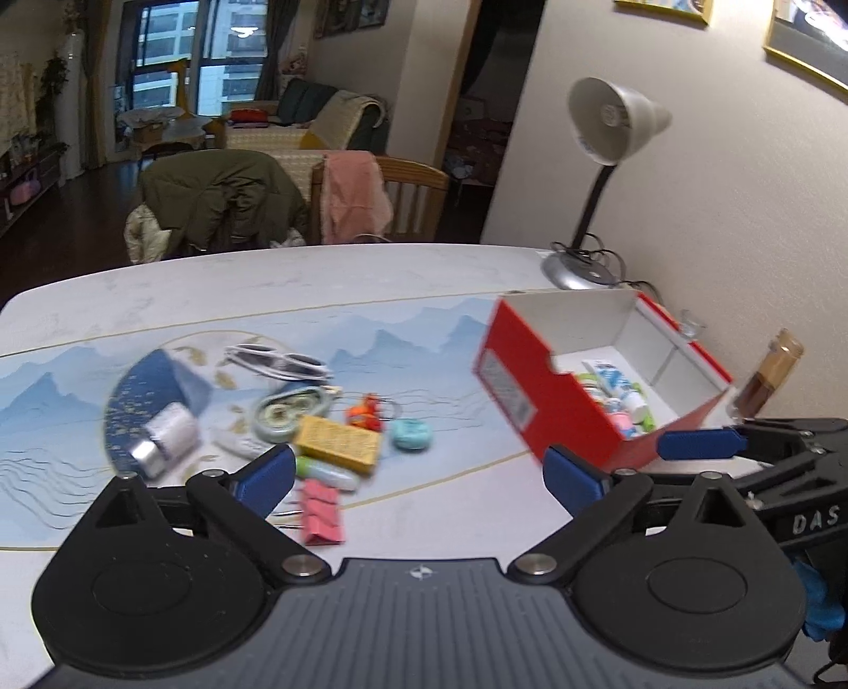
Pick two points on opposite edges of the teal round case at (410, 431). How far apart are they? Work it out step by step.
Physical size ≈ 3.4 cm
Edges: (410, 418), (410, 453)
Apparent size = 453 − 418 = 35 px
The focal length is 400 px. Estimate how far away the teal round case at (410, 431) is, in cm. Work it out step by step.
Distance from the camera = focal length × physical size ÷ apparent size = 400 × 3.4 ÷ 35 = 38.9 cm
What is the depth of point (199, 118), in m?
3.210
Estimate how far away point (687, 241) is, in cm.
73.4
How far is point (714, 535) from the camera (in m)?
0.053
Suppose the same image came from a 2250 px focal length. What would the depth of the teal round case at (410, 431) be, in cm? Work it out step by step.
Distance from the camera = focal length × physical size ÷ apparent size = 2250 × 3.4 ÷ 35 = 218.6 cm
